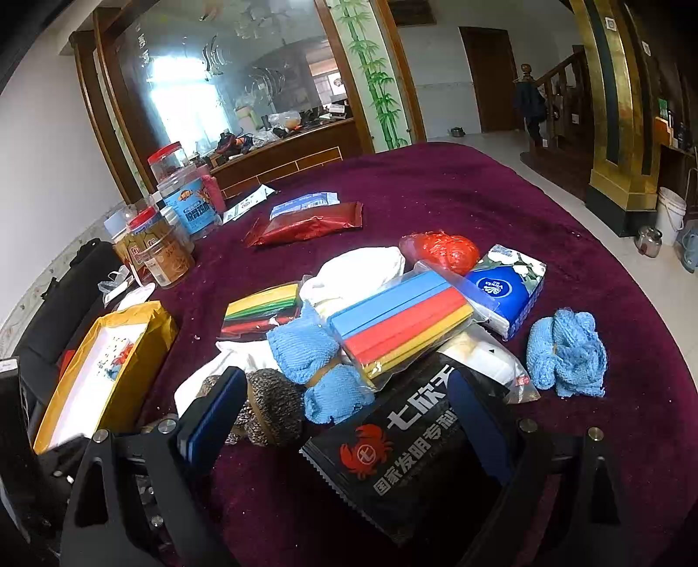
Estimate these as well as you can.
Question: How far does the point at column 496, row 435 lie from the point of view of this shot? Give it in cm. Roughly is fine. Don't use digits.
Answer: six centimetres

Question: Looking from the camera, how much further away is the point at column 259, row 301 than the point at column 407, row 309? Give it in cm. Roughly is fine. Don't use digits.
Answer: nine centimetres

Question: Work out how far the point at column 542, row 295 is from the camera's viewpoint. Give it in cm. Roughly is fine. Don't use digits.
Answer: eighteen centimetres

